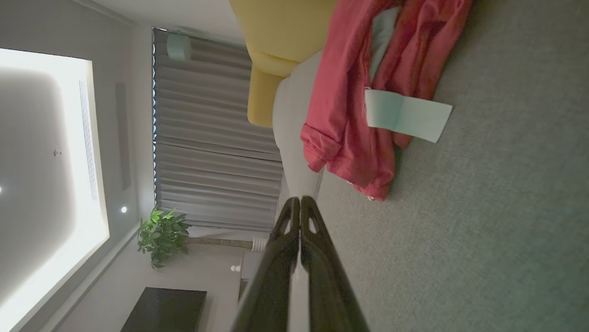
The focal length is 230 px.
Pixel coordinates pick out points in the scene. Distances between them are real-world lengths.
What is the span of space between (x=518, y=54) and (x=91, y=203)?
3.67 m

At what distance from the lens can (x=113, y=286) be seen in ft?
8.63

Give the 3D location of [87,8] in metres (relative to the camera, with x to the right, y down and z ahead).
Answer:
(-2.101, -1.602, 2.385)

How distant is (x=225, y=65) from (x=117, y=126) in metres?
1.67

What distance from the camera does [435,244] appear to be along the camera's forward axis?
0.461 ft

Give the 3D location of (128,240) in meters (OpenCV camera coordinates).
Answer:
(-2.511, 1.119, 3.415)

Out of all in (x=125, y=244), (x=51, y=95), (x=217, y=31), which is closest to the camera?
(x=51, y=95)

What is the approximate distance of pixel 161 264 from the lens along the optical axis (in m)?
3.08

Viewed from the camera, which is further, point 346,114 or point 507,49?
point 346,114

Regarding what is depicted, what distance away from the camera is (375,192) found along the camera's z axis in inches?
7.39

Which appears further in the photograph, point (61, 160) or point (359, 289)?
point (61, 160)

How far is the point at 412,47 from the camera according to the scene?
154 mm

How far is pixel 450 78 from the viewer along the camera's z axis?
0.15m

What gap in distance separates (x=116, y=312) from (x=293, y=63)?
303.3 centimetres

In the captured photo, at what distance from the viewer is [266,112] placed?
9.224 feet

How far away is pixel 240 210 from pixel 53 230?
2.36 meters

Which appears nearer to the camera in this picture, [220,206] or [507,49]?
[507,49]

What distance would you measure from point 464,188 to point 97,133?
3492 mm

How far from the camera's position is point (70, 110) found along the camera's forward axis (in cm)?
233.6

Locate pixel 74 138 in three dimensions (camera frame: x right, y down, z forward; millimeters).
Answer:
(-2302, -294, 2410)

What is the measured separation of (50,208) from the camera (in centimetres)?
219.7

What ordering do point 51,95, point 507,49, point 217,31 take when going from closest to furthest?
point 507,49, point 51,95, point 217,31

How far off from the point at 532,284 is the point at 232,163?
3893 millimetres
